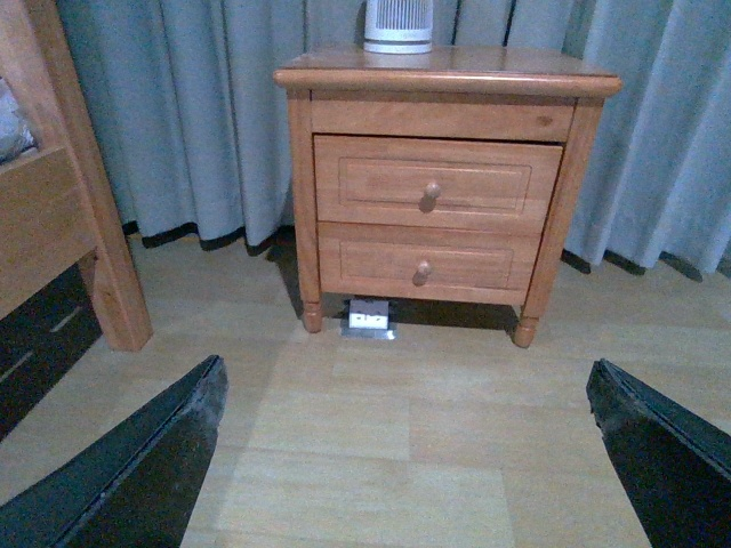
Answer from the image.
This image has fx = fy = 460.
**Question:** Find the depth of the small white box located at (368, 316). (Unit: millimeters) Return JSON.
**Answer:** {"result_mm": 927}

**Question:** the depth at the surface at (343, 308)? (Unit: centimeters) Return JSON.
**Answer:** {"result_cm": 98.9}

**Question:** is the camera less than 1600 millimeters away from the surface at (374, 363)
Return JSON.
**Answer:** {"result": true}

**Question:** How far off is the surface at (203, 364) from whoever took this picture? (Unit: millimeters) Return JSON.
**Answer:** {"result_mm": 94}

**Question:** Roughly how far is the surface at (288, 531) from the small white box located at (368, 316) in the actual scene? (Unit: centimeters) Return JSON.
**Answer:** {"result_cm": 44.0}

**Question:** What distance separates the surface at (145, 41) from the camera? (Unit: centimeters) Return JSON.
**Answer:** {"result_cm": 87.1}

